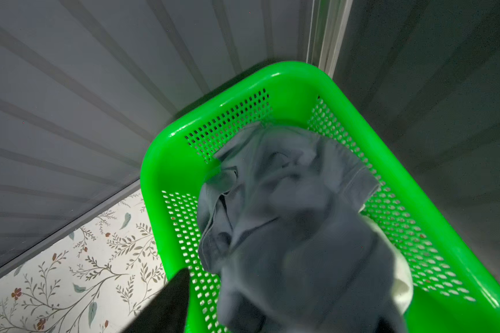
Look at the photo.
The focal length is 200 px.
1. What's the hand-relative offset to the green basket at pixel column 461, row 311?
19.8 centimetres right, 11.2 centimetres down and 4.6 centimetres forward
